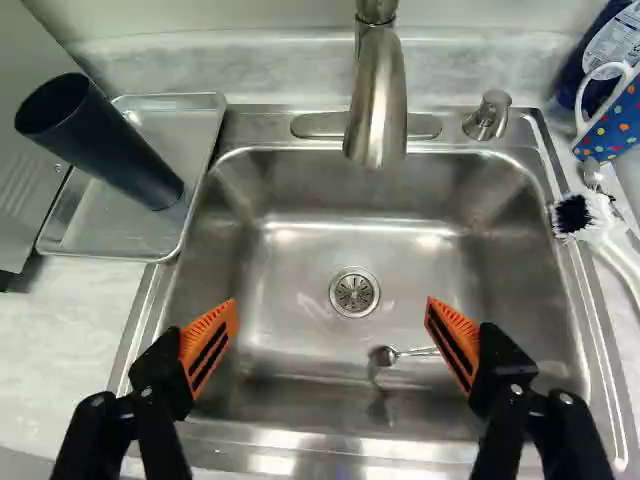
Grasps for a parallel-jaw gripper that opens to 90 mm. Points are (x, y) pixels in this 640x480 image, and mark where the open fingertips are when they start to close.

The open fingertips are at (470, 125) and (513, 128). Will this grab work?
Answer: Yes

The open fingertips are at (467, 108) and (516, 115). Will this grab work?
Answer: Yes

